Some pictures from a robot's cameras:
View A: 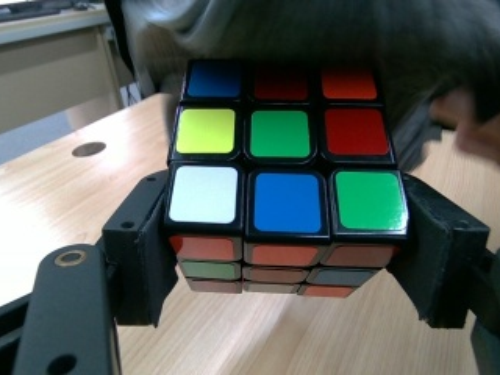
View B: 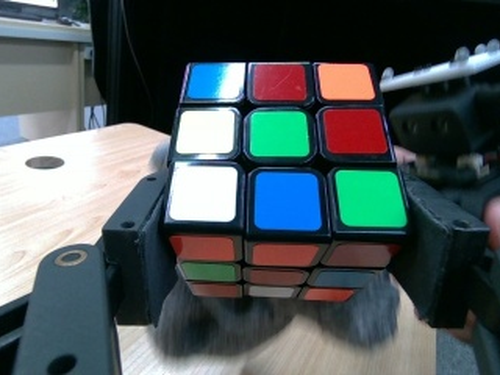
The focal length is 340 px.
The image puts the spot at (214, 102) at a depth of 11.0 centimeters.
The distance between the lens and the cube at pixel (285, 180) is 9.0 centimeters.
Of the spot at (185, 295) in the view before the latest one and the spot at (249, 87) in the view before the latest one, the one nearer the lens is the spot at (249, 87) in the view before the latest one.
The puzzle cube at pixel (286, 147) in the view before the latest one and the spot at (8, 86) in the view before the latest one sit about 174.9 centimeters from each other.
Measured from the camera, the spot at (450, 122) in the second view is 17.1 centimeters away.
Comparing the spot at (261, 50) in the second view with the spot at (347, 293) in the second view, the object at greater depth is the spot at (261, 50) in the second view.
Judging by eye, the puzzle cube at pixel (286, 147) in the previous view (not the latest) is 9.0 centimeters from the camera.
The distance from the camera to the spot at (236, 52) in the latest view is 130.4 centimeters.
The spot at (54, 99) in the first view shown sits 160.1 centimeters from the camera.
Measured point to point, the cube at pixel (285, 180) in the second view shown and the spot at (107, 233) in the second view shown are 4.6 centimeters apart.
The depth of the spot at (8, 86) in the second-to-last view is 142.5 centimeters.
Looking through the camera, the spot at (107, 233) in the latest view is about 7.4 centimeters away.
